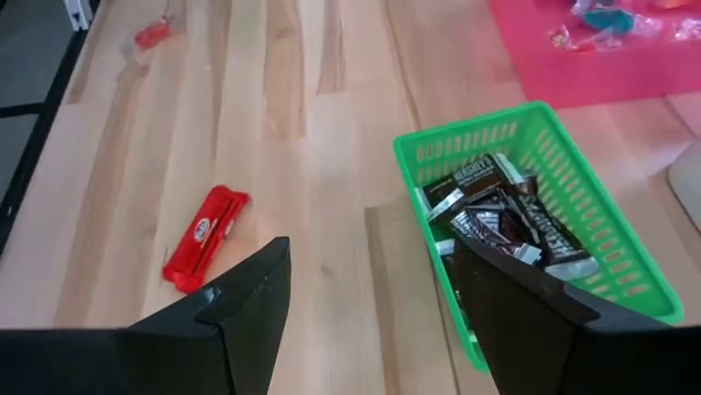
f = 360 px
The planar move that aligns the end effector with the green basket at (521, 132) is twelve centimetres right and one centimetre up.
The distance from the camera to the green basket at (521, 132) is twenty-six centimetres.
